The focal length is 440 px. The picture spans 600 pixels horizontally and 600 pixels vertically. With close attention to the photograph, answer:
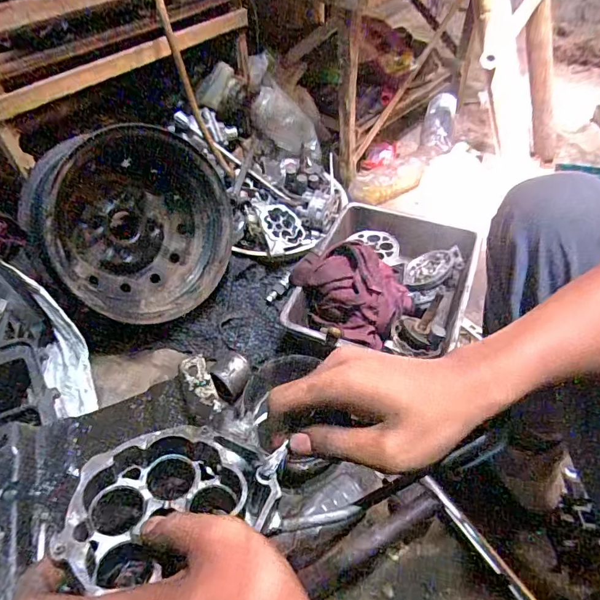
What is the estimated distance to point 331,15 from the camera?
0.92m

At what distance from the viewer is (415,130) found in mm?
1369

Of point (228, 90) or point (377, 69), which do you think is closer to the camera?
point (228, 90)

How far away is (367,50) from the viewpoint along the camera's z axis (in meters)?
1.07

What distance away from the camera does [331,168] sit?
110.5cm

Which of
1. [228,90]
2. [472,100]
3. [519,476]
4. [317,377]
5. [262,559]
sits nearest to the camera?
[262,559]

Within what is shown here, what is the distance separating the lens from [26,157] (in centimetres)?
77.2

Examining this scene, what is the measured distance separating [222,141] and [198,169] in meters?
0.21

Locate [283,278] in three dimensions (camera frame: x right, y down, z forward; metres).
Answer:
(-0.037, -0.047, 0.961)

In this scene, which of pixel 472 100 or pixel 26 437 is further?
pixel 472 100

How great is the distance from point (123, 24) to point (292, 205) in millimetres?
484

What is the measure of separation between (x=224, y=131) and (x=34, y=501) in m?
0.92

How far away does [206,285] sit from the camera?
2.999 feet

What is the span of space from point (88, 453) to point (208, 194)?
64.7cm

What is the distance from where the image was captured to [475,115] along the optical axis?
58.02 inches

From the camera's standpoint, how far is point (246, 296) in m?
0.96

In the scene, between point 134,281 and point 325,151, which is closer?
point 134,281

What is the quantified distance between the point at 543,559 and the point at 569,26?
2.00 m

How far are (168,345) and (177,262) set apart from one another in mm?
187

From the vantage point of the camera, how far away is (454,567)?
2.030 ft

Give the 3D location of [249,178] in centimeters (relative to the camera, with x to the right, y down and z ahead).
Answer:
(-12.2, -29.2, 105.2)

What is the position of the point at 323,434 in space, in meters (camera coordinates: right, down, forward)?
(0.014, 0.082, 0.265)

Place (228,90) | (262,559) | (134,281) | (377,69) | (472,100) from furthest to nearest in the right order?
(472,100)
(377,69)
(228,90)
(134,281)
(262,559)
